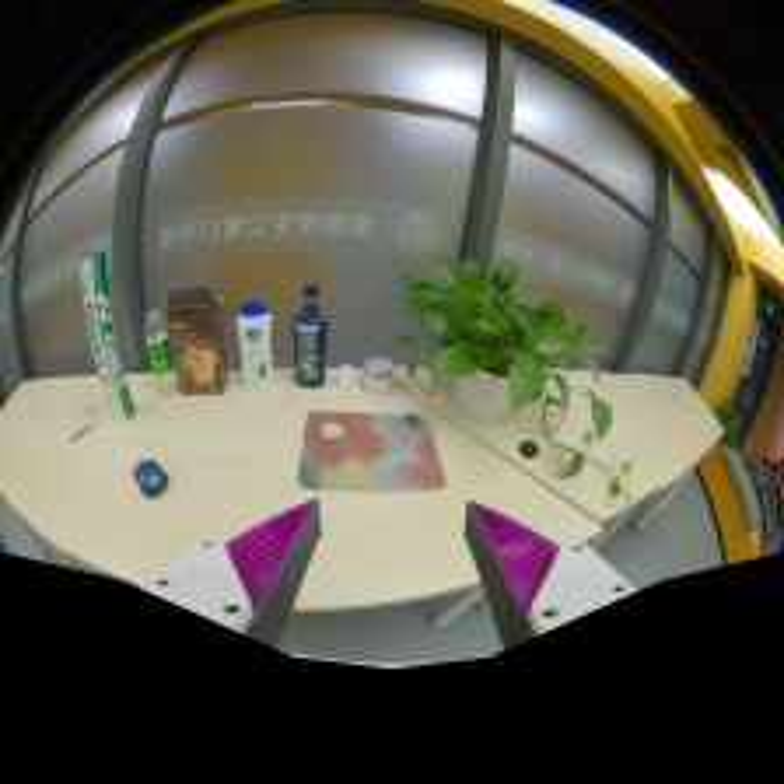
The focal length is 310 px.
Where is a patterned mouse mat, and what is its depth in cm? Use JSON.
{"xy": [372, 446], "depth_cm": 57.6}
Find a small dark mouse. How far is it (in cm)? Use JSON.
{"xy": [152, 474], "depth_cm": 37.3}
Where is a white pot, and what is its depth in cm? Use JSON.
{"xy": [484, 397], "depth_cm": 65.1}
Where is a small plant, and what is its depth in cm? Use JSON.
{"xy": [600, 414], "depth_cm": 47.5}
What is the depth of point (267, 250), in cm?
68.0
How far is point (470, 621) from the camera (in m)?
0.893
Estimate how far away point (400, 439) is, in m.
0.602
